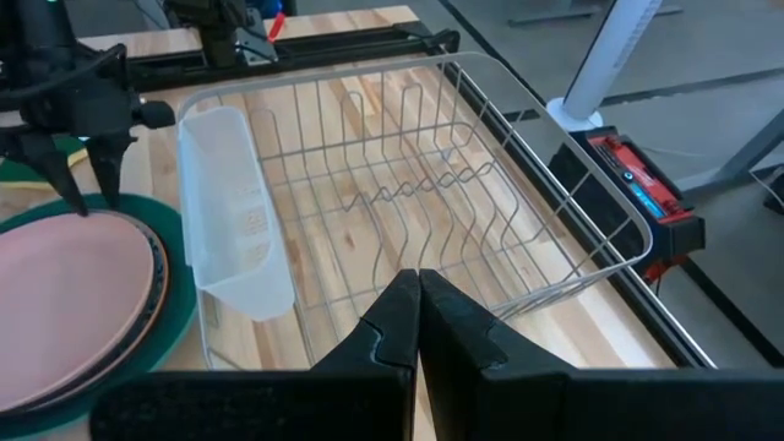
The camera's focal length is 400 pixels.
> For lining up with the pink plate at (77,263), which lateral direction is correct for the gripper?
left
> In which horizontal direction in the image must the dark teal plate at (37,422) be moved to line up with the gripper?
right
> If the dark teal plate at (37,422) is your reference, is the pink plate at (77,263) up or down in this image?
up
